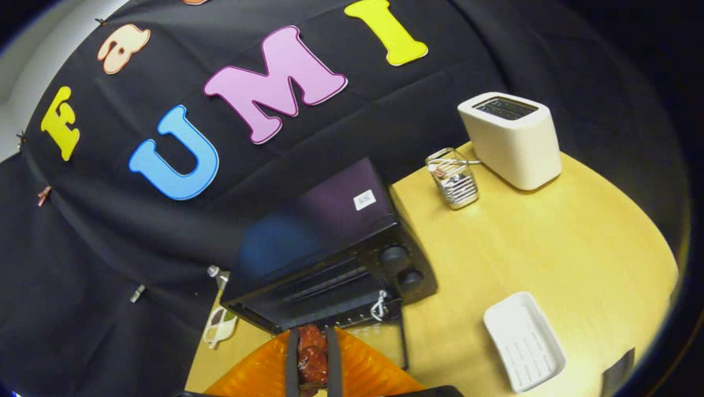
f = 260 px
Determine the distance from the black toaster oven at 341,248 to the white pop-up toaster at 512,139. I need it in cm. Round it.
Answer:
36
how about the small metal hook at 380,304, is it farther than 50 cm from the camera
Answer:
No.
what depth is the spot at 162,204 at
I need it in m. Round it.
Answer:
0.75
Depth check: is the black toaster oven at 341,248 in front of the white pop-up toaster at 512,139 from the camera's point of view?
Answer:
Yes.
